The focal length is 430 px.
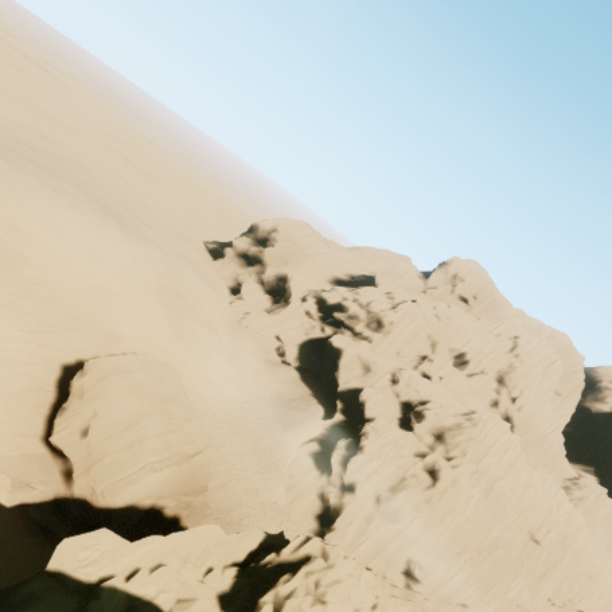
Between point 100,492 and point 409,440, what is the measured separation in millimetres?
28616

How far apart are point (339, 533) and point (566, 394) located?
52923 millimetres

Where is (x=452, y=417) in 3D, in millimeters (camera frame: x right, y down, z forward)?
(14268, 11184, 42542)

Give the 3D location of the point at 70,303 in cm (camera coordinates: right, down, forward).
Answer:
(-1657, -10, 2919)

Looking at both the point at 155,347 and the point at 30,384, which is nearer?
the point at 30,384

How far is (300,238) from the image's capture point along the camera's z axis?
79.8 meters

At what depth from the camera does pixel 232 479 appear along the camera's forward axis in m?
30.5

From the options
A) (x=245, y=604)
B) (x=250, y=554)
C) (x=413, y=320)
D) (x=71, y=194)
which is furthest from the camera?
(x=413, y=320)

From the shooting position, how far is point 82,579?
10.5 metres

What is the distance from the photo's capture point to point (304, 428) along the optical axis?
1614 inches

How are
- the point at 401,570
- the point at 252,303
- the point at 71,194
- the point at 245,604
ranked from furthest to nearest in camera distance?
the point at 252,303 → the point at 71,194 → the point at 401,570 → the point at 245,604

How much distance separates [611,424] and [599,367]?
1144 centimetres

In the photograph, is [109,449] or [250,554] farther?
[109,449]

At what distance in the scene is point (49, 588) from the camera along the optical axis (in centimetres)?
983

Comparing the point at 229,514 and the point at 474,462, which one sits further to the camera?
the point at 474,462

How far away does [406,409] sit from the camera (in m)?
45.5

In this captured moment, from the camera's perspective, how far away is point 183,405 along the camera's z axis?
25.3m

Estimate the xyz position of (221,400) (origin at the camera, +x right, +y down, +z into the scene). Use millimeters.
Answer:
(-7789, 8721, 38062)

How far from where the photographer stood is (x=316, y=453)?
38122 millimetres

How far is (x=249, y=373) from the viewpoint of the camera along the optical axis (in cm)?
4702

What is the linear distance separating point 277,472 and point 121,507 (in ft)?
54.4

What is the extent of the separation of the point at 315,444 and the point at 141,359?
67.1 ft

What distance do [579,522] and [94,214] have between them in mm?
60561
